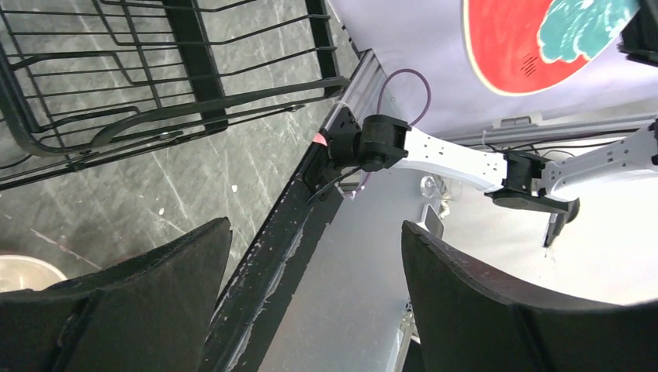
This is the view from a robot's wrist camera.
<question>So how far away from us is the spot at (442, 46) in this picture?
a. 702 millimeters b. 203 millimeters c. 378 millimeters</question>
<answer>a.</answer>
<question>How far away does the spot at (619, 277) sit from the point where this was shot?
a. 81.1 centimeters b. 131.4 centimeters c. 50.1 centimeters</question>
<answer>b.</answer>
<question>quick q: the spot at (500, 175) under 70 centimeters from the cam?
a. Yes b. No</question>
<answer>a.</answer>
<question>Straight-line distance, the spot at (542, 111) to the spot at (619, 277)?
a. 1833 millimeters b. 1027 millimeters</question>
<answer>b.</answer>
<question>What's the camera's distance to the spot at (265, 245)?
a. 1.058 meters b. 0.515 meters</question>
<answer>b.</answer>
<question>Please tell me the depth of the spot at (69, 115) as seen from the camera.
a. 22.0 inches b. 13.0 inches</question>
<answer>b.</answer>
